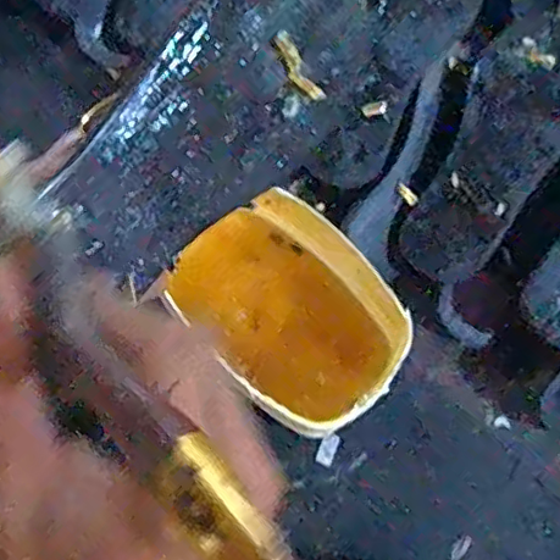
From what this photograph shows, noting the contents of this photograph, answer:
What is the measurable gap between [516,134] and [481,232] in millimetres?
83

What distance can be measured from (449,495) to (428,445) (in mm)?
40

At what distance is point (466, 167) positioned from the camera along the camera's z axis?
1.838 feet

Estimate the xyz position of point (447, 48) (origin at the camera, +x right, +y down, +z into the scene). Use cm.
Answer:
(14.0, -19.8, 58.3)

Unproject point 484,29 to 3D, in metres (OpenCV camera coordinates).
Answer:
(0.171, -0.212, 0.580)

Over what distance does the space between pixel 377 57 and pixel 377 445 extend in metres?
0.323

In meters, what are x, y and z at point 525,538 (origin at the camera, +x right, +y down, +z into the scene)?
(0.183, 0.195, 0.543)

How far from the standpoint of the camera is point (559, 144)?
21.79 inches

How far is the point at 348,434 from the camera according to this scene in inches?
21.88

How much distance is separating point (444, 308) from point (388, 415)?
9.8 cm

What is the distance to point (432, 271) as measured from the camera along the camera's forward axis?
1.874ft

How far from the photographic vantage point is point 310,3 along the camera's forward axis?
1.937ft

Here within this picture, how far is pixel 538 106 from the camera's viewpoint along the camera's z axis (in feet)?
1.832

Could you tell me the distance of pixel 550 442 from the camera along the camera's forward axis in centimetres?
56.1

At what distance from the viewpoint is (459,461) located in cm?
56.4

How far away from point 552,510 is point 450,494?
75 mm

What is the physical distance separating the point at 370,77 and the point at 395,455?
12.27 inches

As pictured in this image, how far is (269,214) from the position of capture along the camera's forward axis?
21.07 inches
